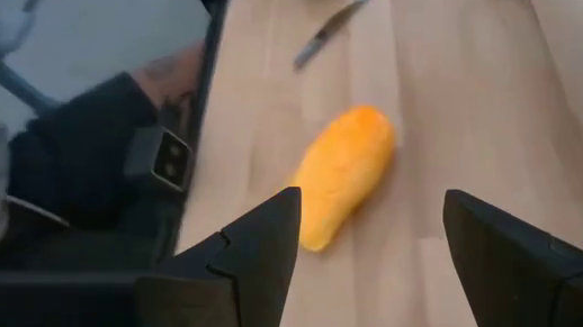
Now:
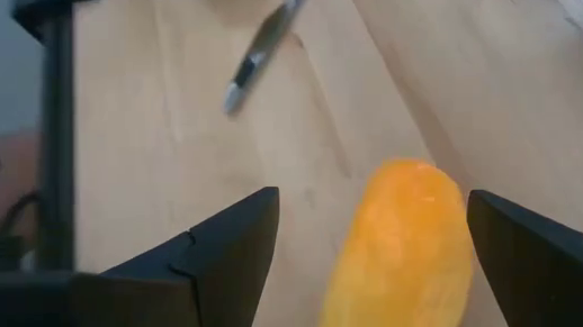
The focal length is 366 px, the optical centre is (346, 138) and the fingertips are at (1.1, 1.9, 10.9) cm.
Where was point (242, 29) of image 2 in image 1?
[317, 21]
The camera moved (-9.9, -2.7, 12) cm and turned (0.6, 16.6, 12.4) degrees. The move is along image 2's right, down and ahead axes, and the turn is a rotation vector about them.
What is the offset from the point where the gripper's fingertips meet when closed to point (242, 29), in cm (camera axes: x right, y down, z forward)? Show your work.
In image 1: (317, 21)
Lens distortion: small
Without the rotation = (317, 21) rotated by (-0.6, -16.6, -12.4) degrees = (179, 38)
Parallax in x = 179 - 242 = -63 px
Pixels from centre = 179 - 346 = -167 px
Depth = (focal length · move right - pixels from centre · move ahead) / parallax = (366 · (-9.9) - (-167) · 12) / (-63) = (-3623.4 - (-2004)) / (-63) = -1619.4 / (-63) = 25.7 cm
Right of the camera = (x - centre x) · depth / focal length = (242 - 346) · 25.7 / 366 = -7.3 cm
Down from the camera = (y - centre y) · depth / focal length = (29 - 138) · 25.7 / 366 = -7.7 cm
From the fingertips = (right, down, depth) - fingertips = (-7.3, -7.7, 25.7) - (1.1, 1.9, 10.9) = (-8.4, -9.6, 14.8) cm
Between the fingers? no
